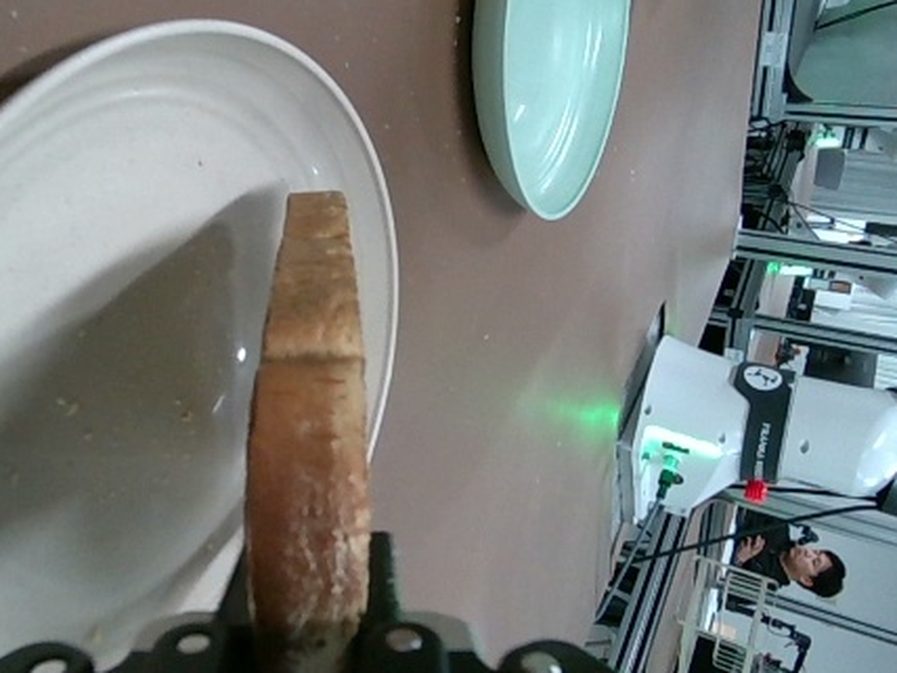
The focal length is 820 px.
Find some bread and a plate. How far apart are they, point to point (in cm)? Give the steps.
Bread: at (307, 497), depth ≈ 12.0 cm
Plate: at (36, 418), depth ≈ 19.4 cm
Offset across the image ≈ 7.0 cm
Depth offset = 19.4 - 12.0 = 7.4 cm
Straight-line distance = sqrt(offset across the image^2 + depth offset^2) = sqrt(7.0^2 + 7.4^2) = 10.2 cm
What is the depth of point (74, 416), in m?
0.204
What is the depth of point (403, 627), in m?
0.121
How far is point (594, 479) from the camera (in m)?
0.824
